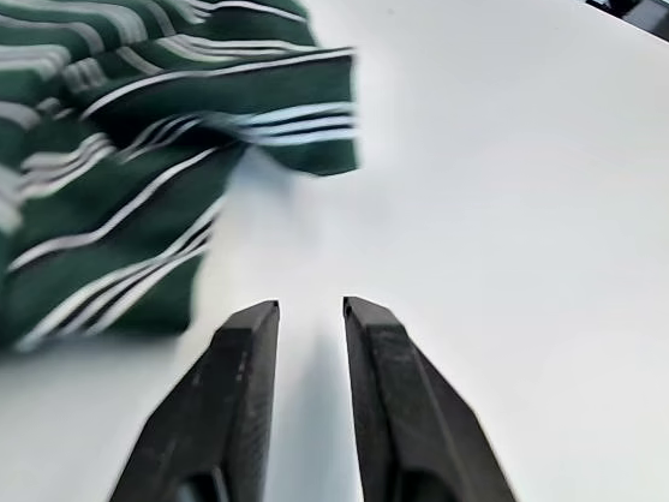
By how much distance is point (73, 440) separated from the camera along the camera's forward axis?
0.292 feet

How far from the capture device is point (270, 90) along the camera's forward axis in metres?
0.128

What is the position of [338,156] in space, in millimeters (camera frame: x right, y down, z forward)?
(1, -34, 133)

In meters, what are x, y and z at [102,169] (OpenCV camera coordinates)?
(-0.072, -0.025, 0.112)

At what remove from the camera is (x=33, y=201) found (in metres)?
0.105

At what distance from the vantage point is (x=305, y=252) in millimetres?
134

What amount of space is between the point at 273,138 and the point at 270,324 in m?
0.073

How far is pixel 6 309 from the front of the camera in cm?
9.0

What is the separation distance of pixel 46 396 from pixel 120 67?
0.410 ft

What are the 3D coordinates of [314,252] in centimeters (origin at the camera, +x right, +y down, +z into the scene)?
(-0.8, 0.1, 13.6)

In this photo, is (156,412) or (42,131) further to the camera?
(42,131)

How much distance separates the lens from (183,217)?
114 millimetres

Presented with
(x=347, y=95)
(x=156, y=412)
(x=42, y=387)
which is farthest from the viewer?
(x=347, y=95)

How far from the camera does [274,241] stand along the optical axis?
13.2cm

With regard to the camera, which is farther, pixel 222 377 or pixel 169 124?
pixel 169 124

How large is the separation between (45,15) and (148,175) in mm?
101

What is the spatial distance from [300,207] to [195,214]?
0.142ft

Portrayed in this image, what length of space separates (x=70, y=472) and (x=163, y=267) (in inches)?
2.21

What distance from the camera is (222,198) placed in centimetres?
12.8

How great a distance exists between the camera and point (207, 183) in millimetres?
122

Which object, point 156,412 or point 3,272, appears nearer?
point 156,412

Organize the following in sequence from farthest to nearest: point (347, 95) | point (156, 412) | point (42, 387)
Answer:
point (347, 95)
point (42, 387)
point (156, 412)

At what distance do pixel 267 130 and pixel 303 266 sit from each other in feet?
0.162
